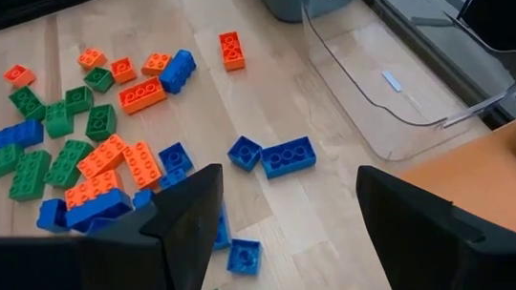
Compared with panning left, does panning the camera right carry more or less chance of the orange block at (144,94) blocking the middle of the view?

less

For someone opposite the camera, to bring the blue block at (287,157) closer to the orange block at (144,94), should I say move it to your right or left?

right

